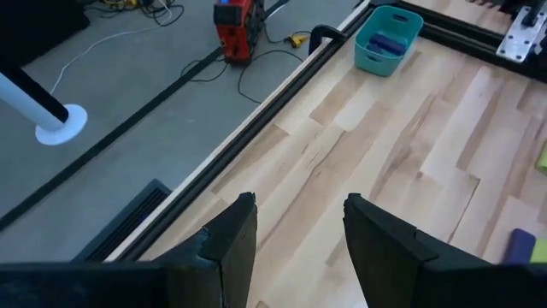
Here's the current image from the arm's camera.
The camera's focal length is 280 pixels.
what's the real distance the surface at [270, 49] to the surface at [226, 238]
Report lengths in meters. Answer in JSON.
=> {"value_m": 1.956}
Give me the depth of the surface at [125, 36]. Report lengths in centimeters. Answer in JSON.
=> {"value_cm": 205.3}
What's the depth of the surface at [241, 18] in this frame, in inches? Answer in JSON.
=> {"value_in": 59.5}
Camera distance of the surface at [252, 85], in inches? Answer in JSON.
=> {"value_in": 67.6}
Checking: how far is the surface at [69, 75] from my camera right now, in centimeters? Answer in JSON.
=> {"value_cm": 187.7}
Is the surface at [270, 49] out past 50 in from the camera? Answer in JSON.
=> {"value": true}
